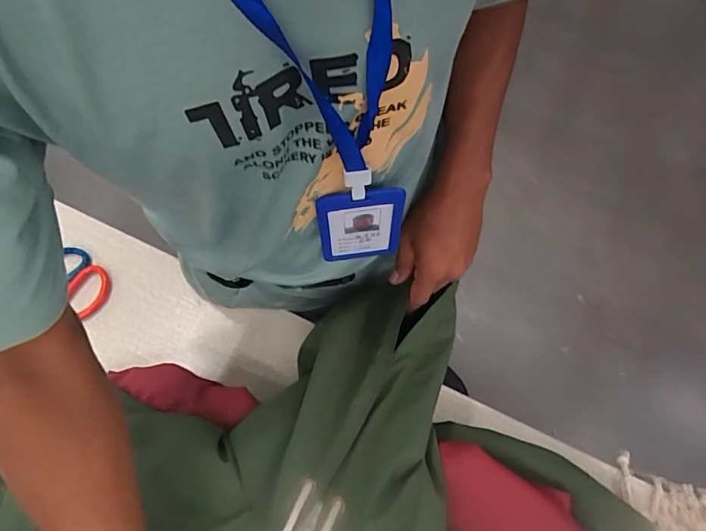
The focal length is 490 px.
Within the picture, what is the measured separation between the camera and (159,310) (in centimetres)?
62.1

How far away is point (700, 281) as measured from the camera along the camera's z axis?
53.96 inches

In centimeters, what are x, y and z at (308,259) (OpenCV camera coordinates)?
(-4.1, -0.6, 45.1)

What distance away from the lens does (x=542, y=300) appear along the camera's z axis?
1382 millimetres

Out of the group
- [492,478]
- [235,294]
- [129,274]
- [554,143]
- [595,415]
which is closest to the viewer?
[492,478]

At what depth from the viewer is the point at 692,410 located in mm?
1281

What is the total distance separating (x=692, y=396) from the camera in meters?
1.292

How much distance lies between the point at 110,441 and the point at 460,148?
37.8cm

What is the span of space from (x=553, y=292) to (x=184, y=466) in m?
1.199

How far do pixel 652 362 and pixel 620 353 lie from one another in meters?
0.085

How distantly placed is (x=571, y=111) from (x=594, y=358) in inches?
34.61

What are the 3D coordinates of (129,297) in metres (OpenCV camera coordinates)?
(-0.287, 0.041, 0.625)

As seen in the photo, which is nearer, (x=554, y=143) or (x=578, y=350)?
(x=578, y=350)

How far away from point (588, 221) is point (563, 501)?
1.178 meters

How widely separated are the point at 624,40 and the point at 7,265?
2.147m

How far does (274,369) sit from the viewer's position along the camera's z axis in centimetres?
58.7

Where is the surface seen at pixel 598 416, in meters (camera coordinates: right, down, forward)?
(0.653, 0.401, 1.297)

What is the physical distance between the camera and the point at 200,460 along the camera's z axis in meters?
0.447

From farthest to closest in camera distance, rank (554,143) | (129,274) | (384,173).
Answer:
(554,143), (129,274), (384,173)

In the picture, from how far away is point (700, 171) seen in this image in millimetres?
1679

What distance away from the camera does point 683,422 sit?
127.6 centimetres

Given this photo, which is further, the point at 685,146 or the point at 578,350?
the point at 685,146

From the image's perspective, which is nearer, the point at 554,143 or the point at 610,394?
the point at 610,394
